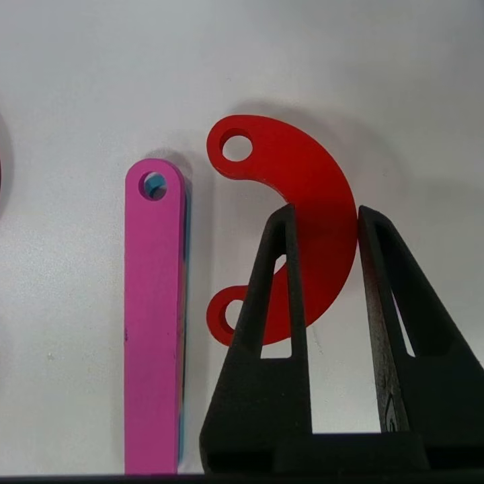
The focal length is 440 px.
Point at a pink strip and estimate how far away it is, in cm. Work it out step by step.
Position in the image: (154, 323)
Edges: (123, 316), (183, 316)
Apparent span = 183 - 123 = 60 px
True span ≈ 2.2 cm
Depth = focal length · true span / apparent span = 440 · 2.2 / 60 = 16.1 cm
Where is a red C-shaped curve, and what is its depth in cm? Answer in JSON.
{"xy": [302, 175], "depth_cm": 13.5}
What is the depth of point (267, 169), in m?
0.139
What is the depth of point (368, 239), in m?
0.112
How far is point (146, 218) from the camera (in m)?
0.149
